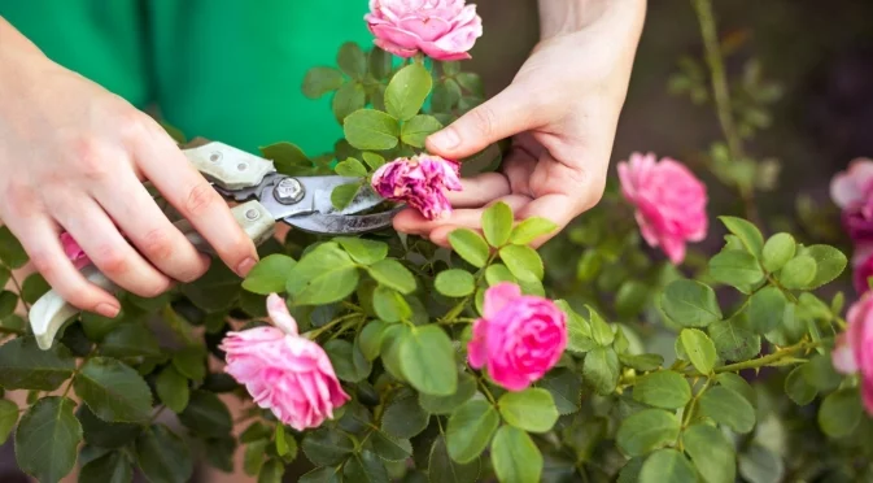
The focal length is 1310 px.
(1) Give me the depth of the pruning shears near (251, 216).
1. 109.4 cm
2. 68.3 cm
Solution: 2
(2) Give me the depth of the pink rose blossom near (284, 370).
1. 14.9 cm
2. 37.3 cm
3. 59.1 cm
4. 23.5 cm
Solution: 3
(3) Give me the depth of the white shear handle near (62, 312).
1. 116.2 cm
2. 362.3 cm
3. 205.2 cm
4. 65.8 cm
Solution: 4
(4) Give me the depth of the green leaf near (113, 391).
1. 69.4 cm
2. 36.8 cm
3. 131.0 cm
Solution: 1
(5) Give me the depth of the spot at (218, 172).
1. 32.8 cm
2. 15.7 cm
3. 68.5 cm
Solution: 3
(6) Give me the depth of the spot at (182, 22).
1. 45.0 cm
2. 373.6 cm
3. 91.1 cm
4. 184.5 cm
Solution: 3
